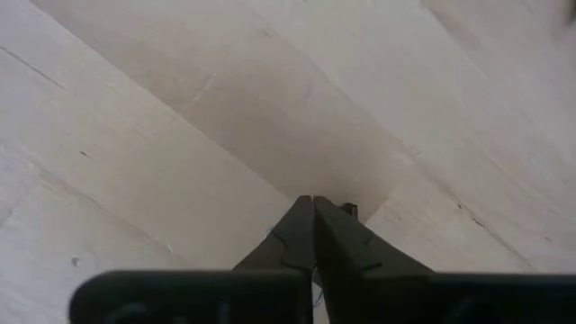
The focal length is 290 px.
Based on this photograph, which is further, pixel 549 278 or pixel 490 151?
pixel 490 151

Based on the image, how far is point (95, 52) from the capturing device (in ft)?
0.336

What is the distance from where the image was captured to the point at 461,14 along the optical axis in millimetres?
115

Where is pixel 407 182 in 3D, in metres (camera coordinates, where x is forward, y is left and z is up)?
(0.126, -0.052, -0.009)

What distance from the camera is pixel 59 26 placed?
0.100 metres

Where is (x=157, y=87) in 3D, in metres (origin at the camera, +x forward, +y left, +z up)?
(0.107, 0.048, 0.027)

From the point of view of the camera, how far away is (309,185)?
0.122m

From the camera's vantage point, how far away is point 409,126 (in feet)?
0.398

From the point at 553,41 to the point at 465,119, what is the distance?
0.157 feet

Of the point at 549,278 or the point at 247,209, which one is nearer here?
the point at 549,278

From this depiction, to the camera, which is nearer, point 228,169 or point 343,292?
point 343,292

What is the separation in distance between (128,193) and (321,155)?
7.8 centimetres

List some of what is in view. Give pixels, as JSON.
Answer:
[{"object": "small black clip", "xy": [348, 209]}]

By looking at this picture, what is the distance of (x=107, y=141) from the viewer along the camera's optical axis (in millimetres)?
109

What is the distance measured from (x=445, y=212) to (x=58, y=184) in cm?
16.1

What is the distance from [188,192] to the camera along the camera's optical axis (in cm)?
11.6

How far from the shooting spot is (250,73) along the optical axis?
4.33 inches

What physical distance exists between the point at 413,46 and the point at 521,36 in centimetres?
4.7
